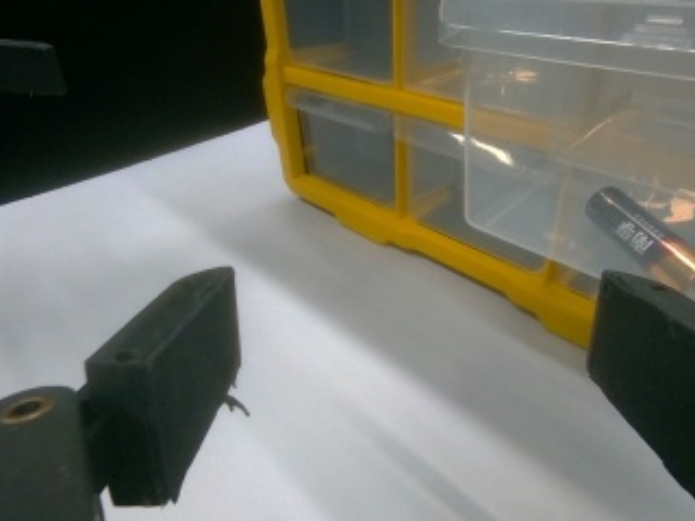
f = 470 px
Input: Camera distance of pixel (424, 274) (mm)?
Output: 336
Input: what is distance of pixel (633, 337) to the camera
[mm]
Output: 83
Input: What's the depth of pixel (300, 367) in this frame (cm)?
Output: 27.4
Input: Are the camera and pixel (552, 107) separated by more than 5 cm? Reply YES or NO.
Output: YES.
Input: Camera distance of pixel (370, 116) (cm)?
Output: 32.2
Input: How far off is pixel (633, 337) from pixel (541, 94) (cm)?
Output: 7.5
